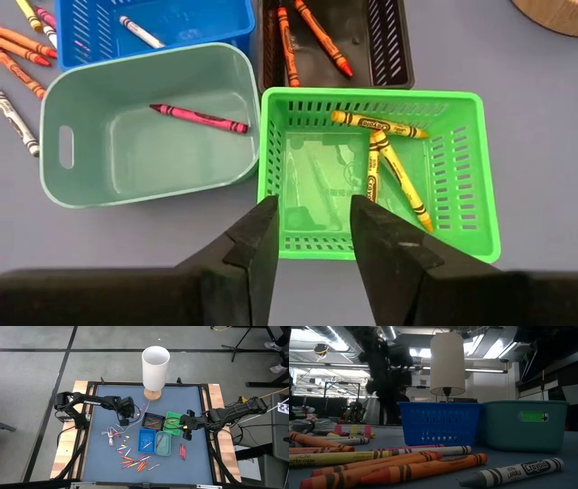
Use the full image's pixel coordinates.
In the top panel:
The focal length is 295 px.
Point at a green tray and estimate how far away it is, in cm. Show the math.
Position in the image: (469, 181)
Endpoints: (260, 172), (492, 178)
Apparent span = √((492 - 260)² + (178 - 172)²) = 232 px
Real span ≈ 15.2 cm
Depth = focal length × real span / apparent span = 295 × 15.2 / 232 = 19.3 cm
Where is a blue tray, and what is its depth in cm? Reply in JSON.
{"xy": [208, 18], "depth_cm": 28.6}
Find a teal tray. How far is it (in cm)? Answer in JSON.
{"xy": [91, 155], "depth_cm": 24.1}
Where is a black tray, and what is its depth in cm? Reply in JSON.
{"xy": [397, 54], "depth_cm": 22.6}
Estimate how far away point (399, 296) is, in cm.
7.1
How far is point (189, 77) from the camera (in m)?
0.24
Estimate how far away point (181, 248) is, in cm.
24.4
